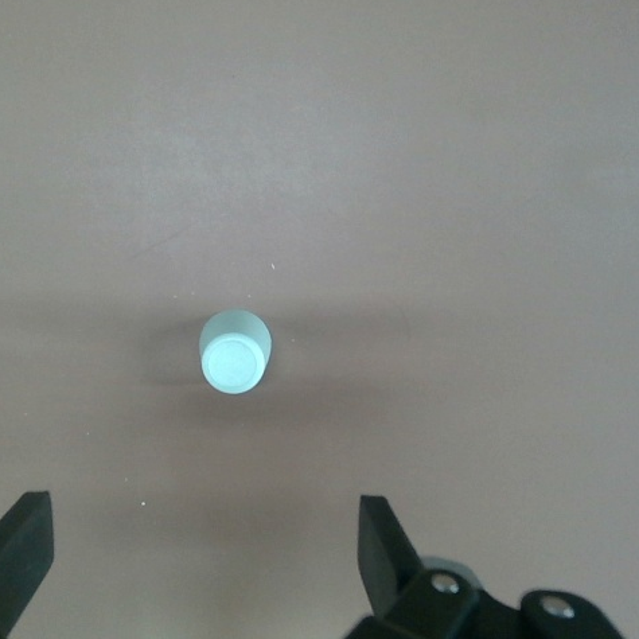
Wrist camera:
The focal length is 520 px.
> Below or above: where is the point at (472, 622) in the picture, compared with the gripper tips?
below
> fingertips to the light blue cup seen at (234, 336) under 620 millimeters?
yep
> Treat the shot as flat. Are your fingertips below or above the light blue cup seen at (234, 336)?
below
